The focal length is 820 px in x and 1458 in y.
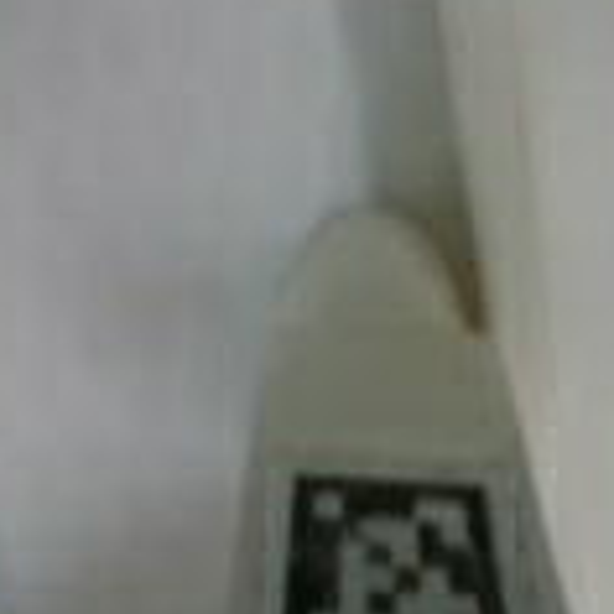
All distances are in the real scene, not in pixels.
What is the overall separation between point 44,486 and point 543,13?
3.65 inches

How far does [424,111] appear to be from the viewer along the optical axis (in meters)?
0.126

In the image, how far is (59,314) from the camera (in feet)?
0.445

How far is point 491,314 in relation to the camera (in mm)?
105

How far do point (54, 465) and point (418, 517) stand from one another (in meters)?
0.083

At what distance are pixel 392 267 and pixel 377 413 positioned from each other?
0.125 feet

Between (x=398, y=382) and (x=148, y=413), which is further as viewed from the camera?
(x=148, y=413)

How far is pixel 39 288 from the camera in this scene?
0.135 meters

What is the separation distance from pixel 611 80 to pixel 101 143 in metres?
0.075

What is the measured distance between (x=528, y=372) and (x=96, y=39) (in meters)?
0.070

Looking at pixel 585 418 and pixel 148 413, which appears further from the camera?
pixel 148 413

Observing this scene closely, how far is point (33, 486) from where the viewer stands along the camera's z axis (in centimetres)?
14.2

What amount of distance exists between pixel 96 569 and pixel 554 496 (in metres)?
0.079

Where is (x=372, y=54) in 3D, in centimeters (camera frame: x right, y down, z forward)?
(1.0, -2.2, 12.5)

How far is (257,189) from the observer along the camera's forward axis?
130mm

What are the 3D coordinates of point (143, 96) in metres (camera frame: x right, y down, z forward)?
(-0.025, -0.018, 0.128)

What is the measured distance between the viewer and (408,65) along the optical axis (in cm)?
12.5

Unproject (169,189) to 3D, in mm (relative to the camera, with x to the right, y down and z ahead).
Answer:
(-22, -10, 131)

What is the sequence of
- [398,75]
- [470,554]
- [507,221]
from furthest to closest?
[398,75], [507,221], [470,554]

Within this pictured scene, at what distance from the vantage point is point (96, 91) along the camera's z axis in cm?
12.8

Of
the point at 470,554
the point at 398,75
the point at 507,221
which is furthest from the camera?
the point at 398,75

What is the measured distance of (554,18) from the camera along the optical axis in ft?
0.320
